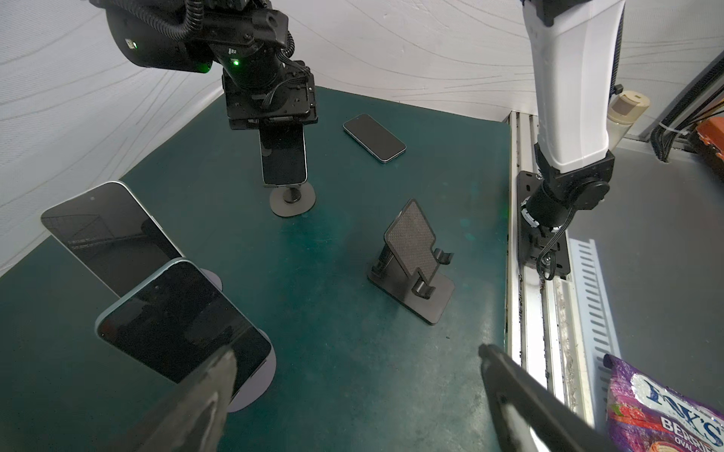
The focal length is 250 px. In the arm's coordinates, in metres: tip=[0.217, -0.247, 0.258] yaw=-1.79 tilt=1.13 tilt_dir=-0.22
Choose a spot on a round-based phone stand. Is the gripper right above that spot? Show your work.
Round-based phone stand: at (292, 200)
Spot straight below the gripper: (359, 405)
Offset right in the picture ≈ -0.119 m
Offset up in the picture ≈ 0.284 m
Picture right, in the arm's axes = (cos(yaw), sin(yaw)) = (cos(-1.79), sin(-1.79)) = (-0.217, -0.976)
Picture up, in the arm's axes = (-sin(yaw), cos(yaw)) = (0.976, -0.217)
Move = offset right * picture right + offset up * picture up = -0.119 * (-0.217, -0.976) + 0.284 * (0.976, -0.217) = (0.303, 0.055) m
Target = tip + move = (0.217, -0.247) + (0.303, 0.055) = (0.520, -0.192) m
Length of the move = sqrt(0.303^2 + 0.055^2) = 0.308 m
Lined up (within 0.02 m)? 0.308 >= 0.02, so no
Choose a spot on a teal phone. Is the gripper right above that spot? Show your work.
Teal phone: at (174, 319)
Spot straight below the gripper: (359, 405)
Offset right in the picture ≈ -0.147 m
Offset up in the picture ≈ 0.045 m
Picture right, in the arm's axes = (cos(yaw), sin(yaw)) = (cos(-1.79), sin(-1.79)) = (-0.217, -0.976)
Picture up, in the arm's axes = (-sin(yaw), cos(yaw)) = (0.976, -0.217)
Move = offset right * picture right + offset up * picture up = -0.147 * (-0.217, -0.976) + 0.045 * (0.976, -0.217) = (0.076, 0.134) m
Target = tip + move = (0.217, -0.247) + (0.076, 0.134) = (0.293, -0.113) m
Length of the move = sqrt(0.076^2 + 0.134^2) = 0.154 m
Lined up (within 0.02 m)? 0.154 >= 0.02, so no
